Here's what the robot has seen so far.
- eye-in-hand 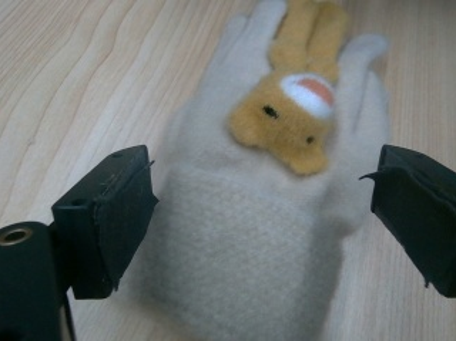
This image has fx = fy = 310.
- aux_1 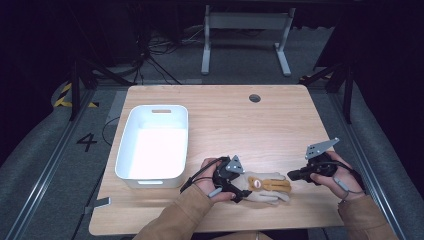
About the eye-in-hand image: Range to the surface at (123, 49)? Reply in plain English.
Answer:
The surface at (123, 49) is at a depth of 7.5 inches.
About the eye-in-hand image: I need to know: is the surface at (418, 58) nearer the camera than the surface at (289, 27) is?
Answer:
No.
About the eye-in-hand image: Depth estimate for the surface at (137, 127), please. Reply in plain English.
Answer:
The distance between the camera and the surface at (137, 127) comes out to 6.5 inches.
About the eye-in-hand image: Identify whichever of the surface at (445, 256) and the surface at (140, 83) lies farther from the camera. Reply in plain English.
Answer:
Out of the surface at (445, 256) and the surface at (140, 83), the one further from the camera is the surface at (140, 83).
